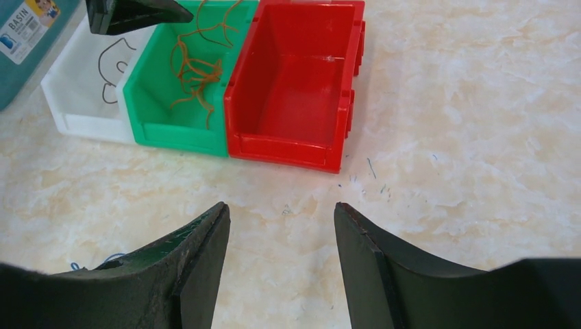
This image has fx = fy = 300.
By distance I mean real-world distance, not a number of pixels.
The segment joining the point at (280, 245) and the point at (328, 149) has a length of 11 cm.
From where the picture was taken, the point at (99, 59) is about 39 cm away.
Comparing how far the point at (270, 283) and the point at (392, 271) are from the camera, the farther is the point at (270, 283).
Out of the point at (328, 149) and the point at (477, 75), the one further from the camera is the point at (477, 75).
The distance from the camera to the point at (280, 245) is 30 cm.
